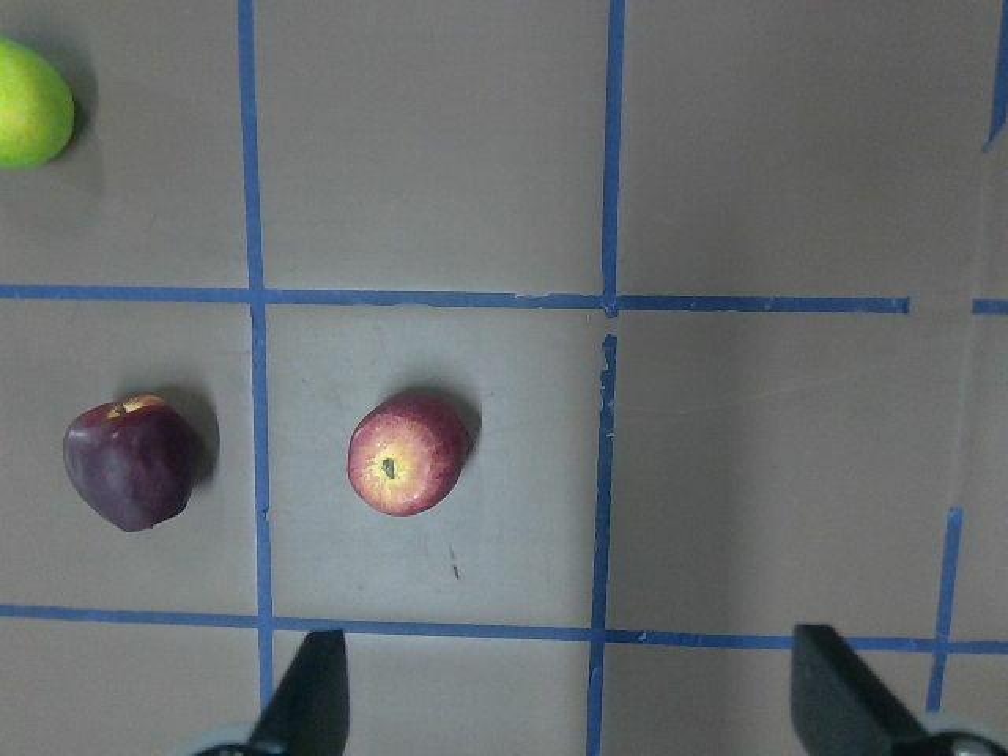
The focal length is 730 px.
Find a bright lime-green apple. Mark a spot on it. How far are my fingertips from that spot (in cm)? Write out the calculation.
Where the fingertips would meet: pixel (564, 642), depth ≈ 16.0 cm
Bright lime-green apple: pixel (37, 101), depth ≈ 43.6 cm
Ahead = object depth - fingertip depth = 43.6 - 16.0 = 27.6 cm
Right of the fingertips ≈ -29.7 cm
Down from the fingertips ≈ -22.4 cm
Distance = √(ahead² + right² + down²) = √(27.6² + (-29.7)² + (-22.4)²) = 46.3 cm
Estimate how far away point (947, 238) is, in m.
0.468
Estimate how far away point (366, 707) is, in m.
0.539
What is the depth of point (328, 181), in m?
0.478
